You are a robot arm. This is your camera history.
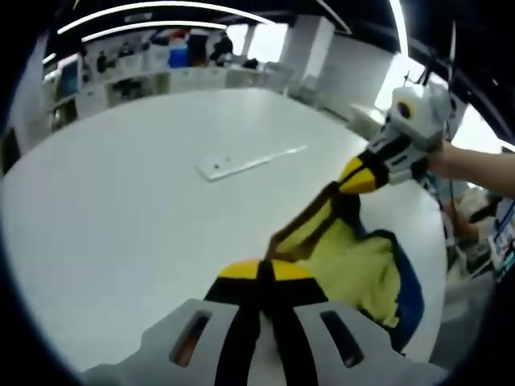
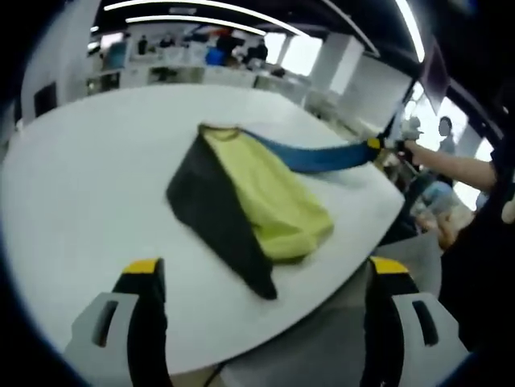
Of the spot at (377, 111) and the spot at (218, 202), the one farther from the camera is the spot at (377, 111).
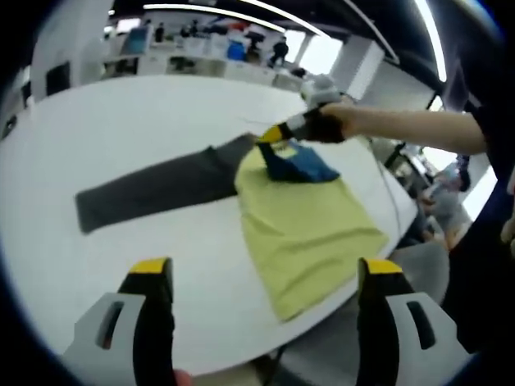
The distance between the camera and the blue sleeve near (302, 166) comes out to 0.47 metres.
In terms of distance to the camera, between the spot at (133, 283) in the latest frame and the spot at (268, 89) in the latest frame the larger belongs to the spot at (268, 89) in the latest frame.
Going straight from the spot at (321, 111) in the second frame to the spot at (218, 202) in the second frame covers 3.45 metres.
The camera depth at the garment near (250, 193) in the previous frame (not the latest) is 0.30 metres.
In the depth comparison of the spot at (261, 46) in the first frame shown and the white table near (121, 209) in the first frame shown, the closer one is the white table near (121, 209) in the first frame shown.
